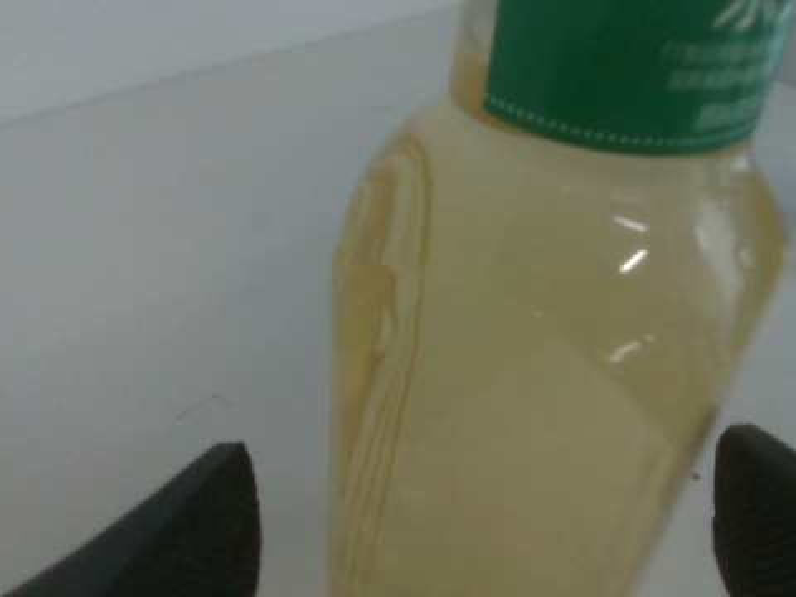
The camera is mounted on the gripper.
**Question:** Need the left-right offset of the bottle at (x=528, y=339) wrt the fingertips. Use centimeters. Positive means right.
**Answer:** +2.2

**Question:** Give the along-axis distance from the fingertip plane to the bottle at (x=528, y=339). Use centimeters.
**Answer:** 17.5

